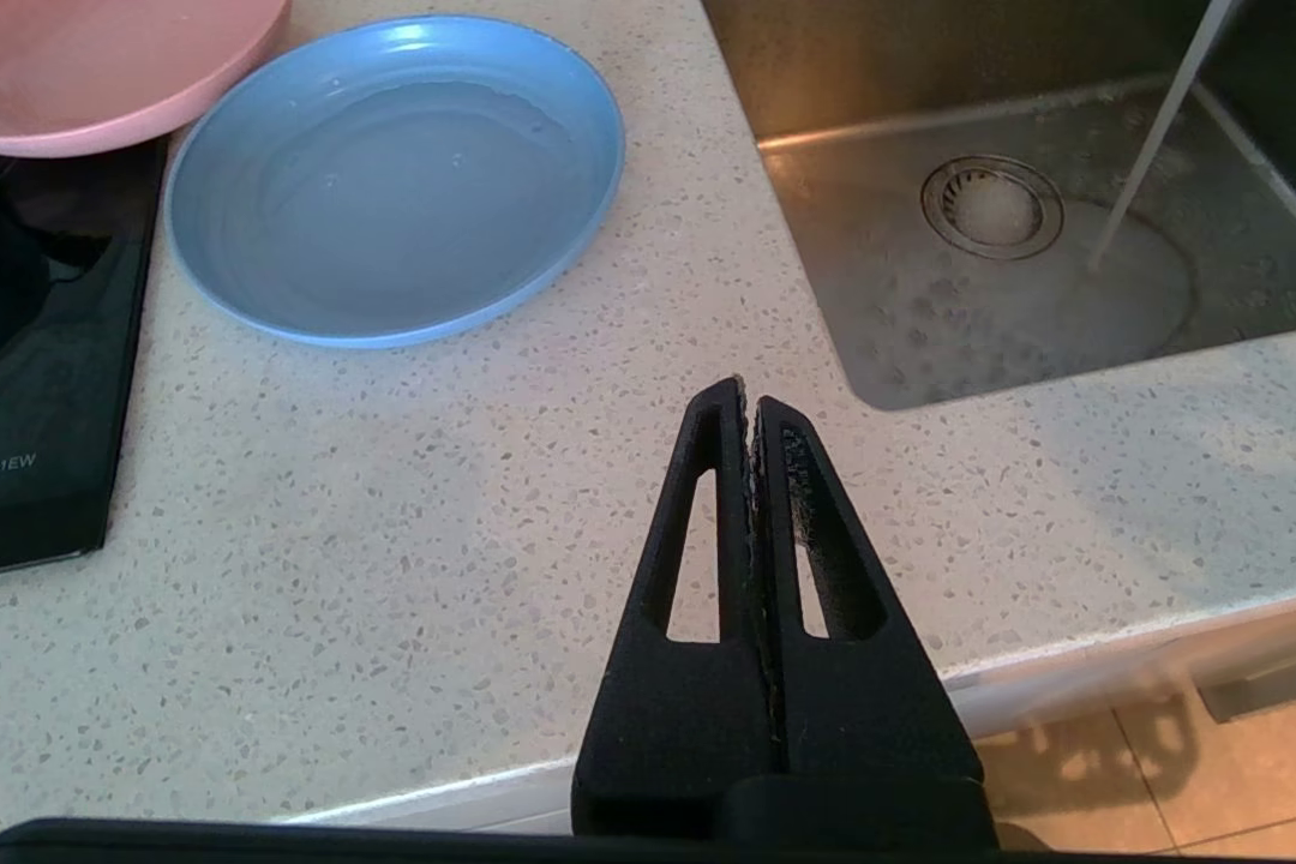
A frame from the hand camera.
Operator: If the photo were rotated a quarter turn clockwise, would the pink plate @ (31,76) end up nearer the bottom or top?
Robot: top
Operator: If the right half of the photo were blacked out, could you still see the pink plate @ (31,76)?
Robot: yes
